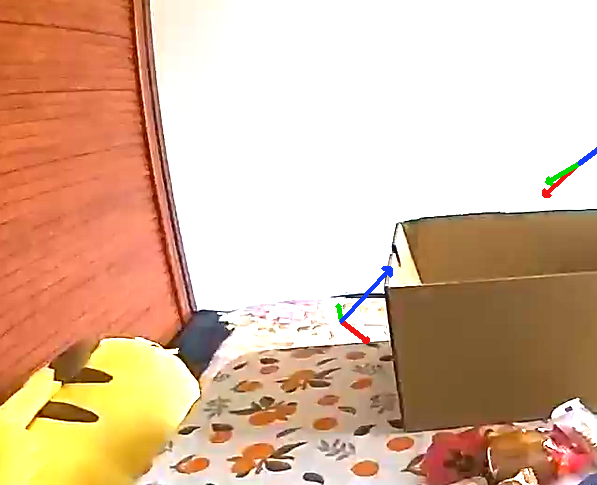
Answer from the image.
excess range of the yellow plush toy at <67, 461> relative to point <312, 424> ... 0.13 m
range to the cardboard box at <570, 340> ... 0.38 m
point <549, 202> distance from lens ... 2.10 m
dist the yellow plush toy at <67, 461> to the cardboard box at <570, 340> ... 0.56 m
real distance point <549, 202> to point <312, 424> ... 1.92 m
